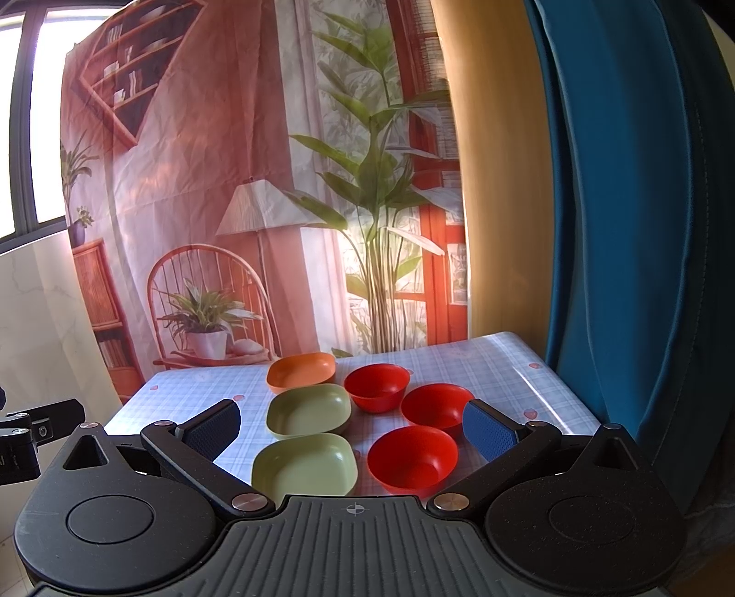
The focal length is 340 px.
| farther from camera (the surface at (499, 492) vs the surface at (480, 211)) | the surface at (480, 211) |
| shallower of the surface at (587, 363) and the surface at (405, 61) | the surface at (587, 363) |
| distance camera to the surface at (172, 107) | 28.9 inches |
